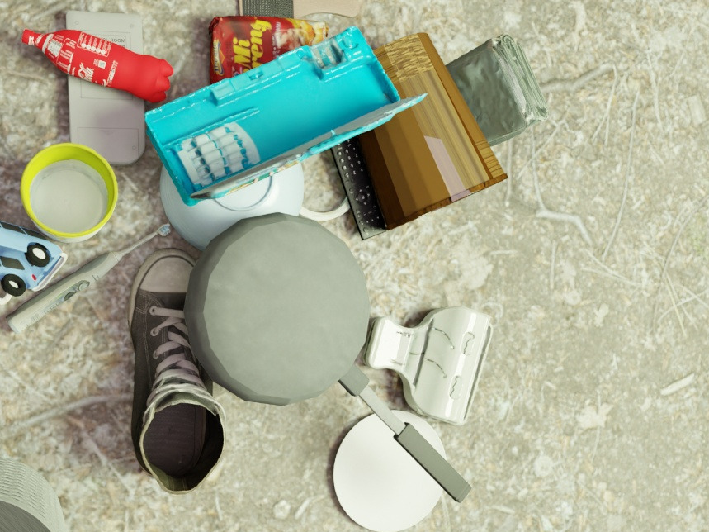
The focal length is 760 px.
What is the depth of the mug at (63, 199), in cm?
70.7
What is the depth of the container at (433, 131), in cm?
78.8
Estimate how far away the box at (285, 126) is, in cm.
68.2
